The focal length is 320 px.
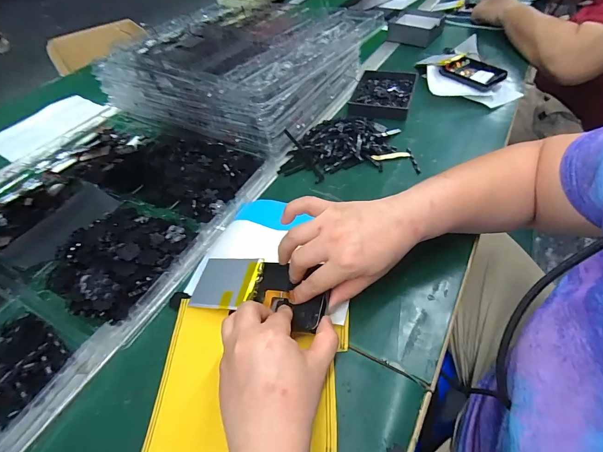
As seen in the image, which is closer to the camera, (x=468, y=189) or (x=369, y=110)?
(x=468, y=189)

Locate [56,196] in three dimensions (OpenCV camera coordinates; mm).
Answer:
(-384, -47, 525)

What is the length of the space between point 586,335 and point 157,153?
1.826 feet

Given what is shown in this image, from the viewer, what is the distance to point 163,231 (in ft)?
1.386

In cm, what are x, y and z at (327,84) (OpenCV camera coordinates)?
(5.0, -26.0, 58.1)

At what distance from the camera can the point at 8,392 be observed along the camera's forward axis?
323 millimetres

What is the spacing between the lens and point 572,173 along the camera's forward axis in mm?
285

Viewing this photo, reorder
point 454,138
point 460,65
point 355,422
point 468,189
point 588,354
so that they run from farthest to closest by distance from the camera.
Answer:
point 460,65
point 454,138
point 468,189
point 355,422
point 588,354

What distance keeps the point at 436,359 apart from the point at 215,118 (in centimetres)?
47.1

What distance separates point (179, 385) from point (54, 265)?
0.822 ft

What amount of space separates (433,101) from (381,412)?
519 mm

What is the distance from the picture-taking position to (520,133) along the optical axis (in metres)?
0.853

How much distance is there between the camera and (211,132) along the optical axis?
0.563m

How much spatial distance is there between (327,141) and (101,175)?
1.263ft

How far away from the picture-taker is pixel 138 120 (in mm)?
663

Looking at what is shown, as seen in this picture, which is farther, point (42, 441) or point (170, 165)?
point (170, 165)

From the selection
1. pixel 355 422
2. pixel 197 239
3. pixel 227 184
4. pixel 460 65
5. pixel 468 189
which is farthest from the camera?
pixel 460 65

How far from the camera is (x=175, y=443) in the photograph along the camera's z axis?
0.951ft

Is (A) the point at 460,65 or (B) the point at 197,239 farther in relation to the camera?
(A) the point at 460,65

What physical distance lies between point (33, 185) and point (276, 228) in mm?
417

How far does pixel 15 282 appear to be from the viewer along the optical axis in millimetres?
417

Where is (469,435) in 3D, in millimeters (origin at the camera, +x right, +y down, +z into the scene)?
(187, 232, 348)

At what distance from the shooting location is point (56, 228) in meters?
0.487
